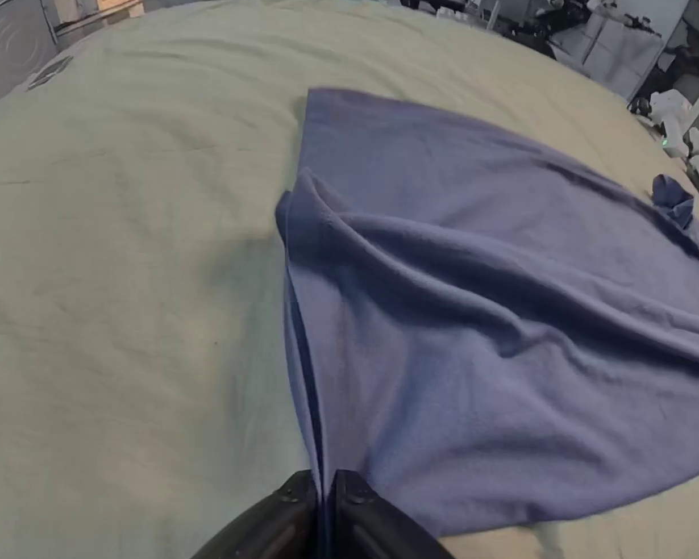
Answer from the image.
**Question:** what is distance of point (502, 330) to the camera
Round it. Tell me briefly.
**Answer:** Point (502, 330) sits 0.16 m from the camera.

**Question:** Tell me the distance from the viewpoint to point (265, 113). Round it. Tell me briefly.
**Answer:** The range from the camera to point (265, 113) is 0.24 m.

**Question:** Judging by depth only, is point (358, 456) nearer to the viewer than point (273, 185)?
**Answer:** yes

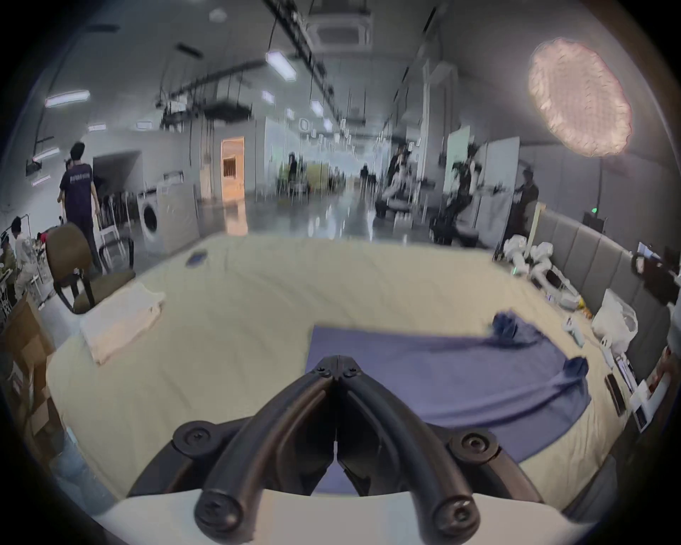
**Question:** what is distance of point (441, 150) to the camera
Round it. Tell me briefly.
**Answer:** Point (441, 150) sits 4.51 m from the camera.

**Question:** Tell me the distance from the viewpoint to point (438, 169). Round it. Tell me briefly.
**Answer:** The range from the camera to point (438, 169) is 4.73 m.

**Question:** Judging by depth only, is point (385, 328) nearer to the viewer than point (489, 163)?
**Answer:** yes

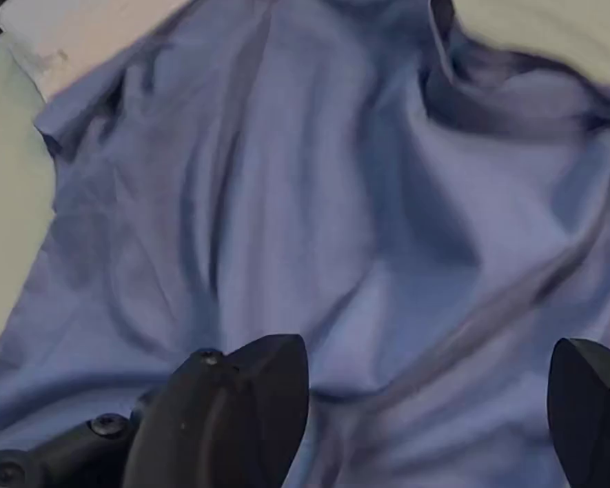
**Question:** what is distance of point (269, 415) to the camera
Round it. Tell me briefly.
**Answer:** Point (269, 415) sits 0.10 m from the camera.

**Question:** Tell me the distance from the viewpoint to point (309, 466). Round it. Tell me briefly.
**Answer:** The range from the camera to point (309, 466) is 0.15 m.

**Question:** Judging by depth only, is point (213, 159) nearer to the viewer than point (377, 336)?
**Answer:** no

